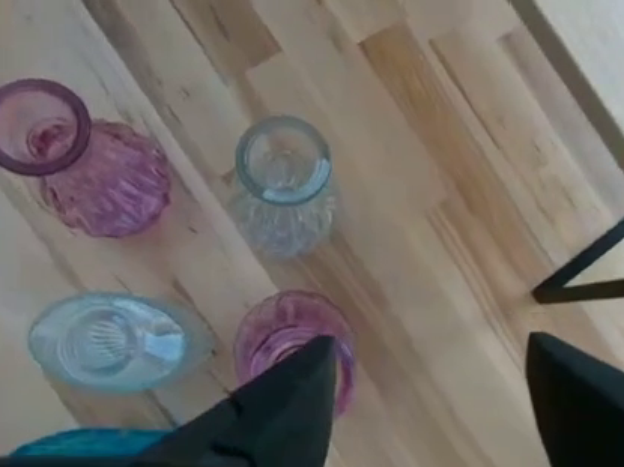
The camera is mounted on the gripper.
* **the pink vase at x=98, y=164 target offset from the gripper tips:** left: 13.8 cm, up: 2.4 cm, forward: 12.1 cm
